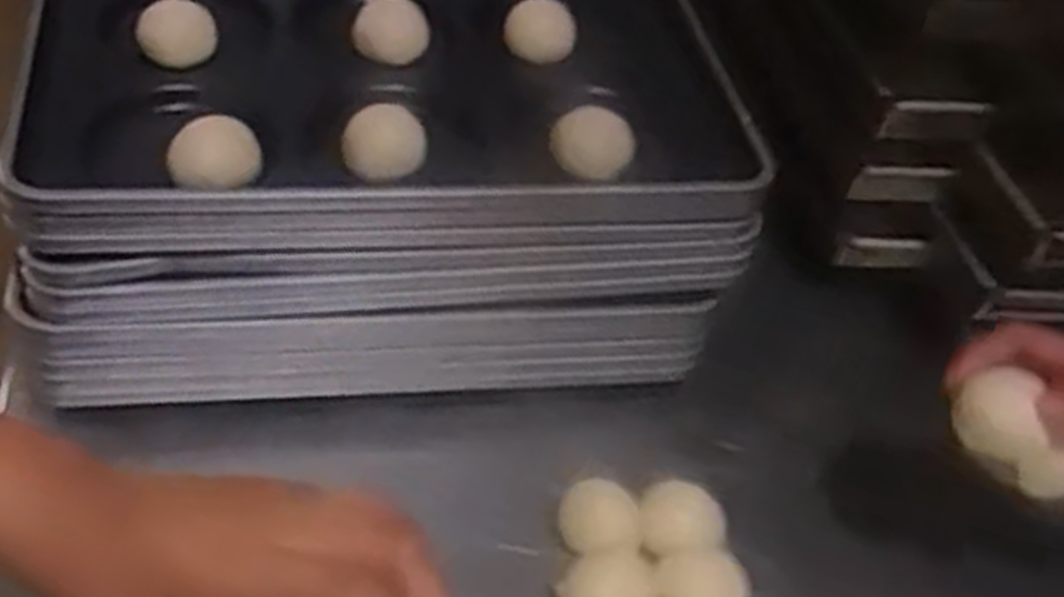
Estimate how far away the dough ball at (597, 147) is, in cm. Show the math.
Endpoints: (549, 144), (635, 143)
Actual span: about 5.0 cm
Apparent span = sqrt((635 - 549)^2 + (144 - 143)^2) = 86 px
Focal length: about 1190 px
Distance = focal length * actual span / apparent span = 1190 * 5.0 / 86 = 69.2 cm
